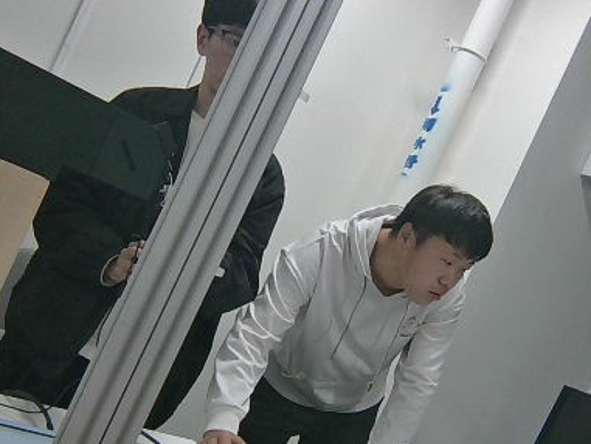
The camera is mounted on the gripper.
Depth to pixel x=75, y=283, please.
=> 1.42 m
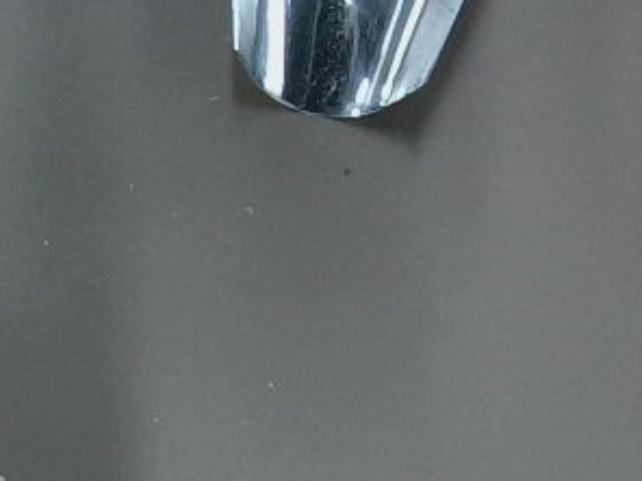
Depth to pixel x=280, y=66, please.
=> 0.36 m
